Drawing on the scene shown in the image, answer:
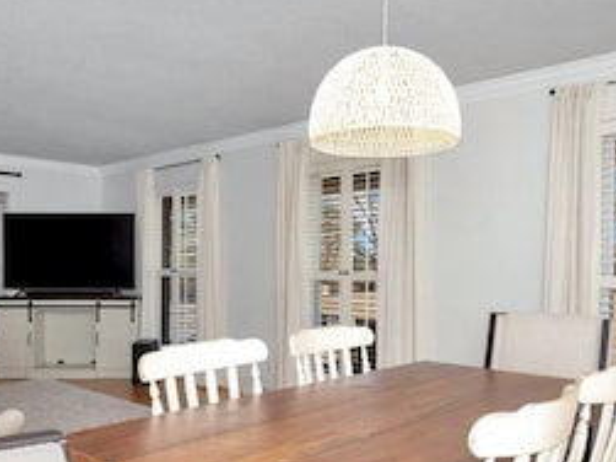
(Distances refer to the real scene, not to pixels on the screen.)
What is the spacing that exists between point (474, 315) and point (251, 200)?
7.90ft

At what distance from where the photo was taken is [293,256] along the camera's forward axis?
5.01 m

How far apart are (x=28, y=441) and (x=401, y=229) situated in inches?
145

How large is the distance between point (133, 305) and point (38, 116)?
227 centimetres

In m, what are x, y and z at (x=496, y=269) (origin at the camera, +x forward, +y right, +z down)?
(3.84, 1.19, 0.25)

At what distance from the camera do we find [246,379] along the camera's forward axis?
5782mm

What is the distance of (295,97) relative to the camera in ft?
14.3

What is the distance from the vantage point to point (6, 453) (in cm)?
74

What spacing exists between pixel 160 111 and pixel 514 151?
261cm

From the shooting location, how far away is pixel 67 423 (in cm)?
438

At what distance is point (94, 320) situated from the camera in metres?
6.49

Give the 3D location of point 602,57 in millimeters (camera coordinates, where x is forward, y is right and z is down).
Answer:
(3462, 1631, -942)

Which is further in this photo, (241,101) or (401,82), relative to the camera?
(241,101)

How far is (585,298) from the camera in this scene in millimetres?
3355

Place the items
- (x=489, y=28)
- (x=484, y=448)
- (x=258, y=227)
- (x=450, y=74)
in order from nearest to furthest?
1. (x=484, y=448)
2. (x=489, y=28)
3. (x=450, y=74)
4. (x=258, y=227)

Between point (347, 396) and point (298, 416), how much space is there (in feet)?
1.05

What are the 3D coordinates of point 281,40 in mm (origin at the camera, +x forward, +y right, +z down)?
(3301, -137, -974)

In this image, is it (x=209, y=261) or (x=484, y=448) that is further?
(x=209, y=261)

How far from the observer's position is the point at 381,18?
2971 mm

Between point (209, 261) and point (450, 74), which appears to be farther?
point (209, 261)

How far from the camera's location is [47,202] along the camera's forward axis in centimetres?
710

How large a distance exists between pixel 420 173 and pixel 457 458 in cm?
298

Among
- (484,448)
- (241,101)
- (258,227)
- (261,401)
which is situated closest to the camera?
(484,448)
